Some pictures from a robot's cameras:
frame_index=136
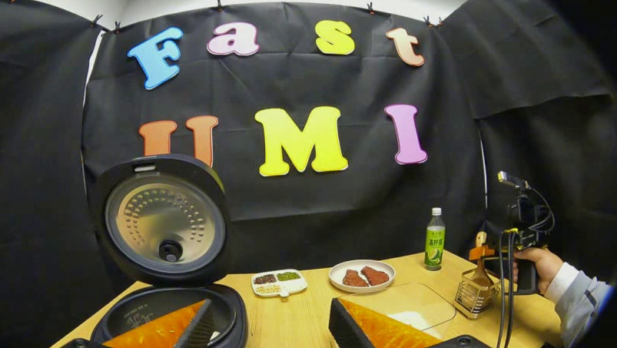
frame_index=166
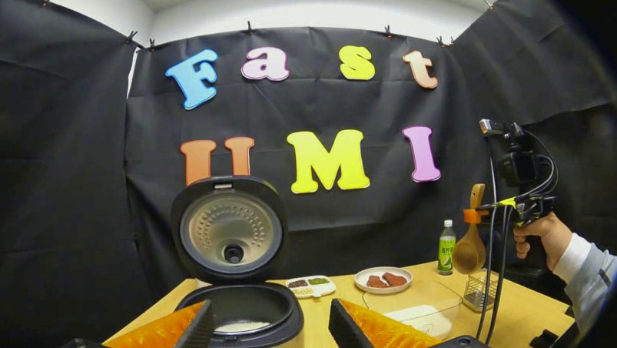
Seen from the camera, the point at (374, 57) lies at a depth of 114.2 cm.
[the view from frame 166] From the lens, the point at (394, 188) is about 105.6 cm away.
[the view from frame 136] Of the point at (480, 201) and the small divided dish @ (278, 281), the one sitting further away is the point at (480, 201).
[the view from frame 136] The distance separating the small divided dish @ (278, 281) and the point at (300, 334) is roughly 26.9 cm.
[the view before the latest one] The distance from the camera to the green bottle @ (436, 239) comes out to 65.3 cm.
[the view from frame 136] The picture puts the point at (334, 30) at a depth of 98.1 cm.
